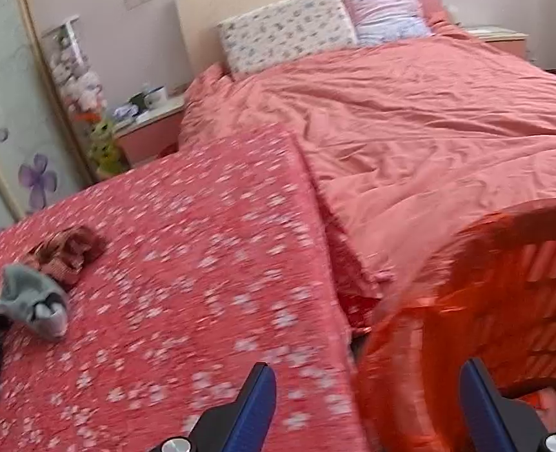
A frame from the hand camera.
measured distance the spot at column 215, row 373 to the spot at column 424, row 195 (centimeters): 59.1
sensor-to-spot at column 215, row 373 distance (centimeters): 20.5
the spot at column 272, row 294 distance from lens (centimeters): 24.2
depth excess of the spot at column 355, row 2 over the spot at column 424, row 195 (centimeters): 118.2
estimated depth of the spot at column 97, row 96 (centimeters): 199.8
